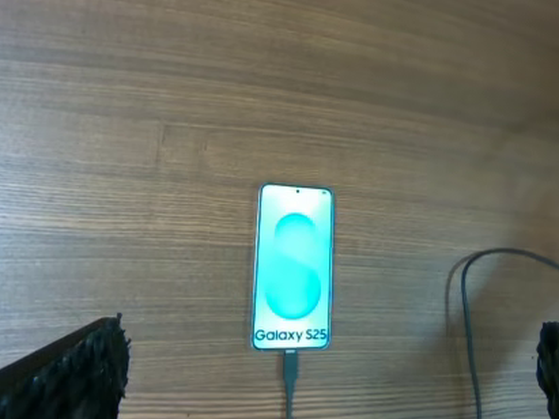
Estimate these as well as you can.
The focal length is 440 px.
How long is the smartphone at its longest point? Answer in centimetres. Maybe 14.6 cm.
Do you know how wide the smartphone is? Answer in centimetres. Just about 7.0 cm.
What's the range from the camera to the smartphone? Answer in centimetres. It's 40.4 cm away.
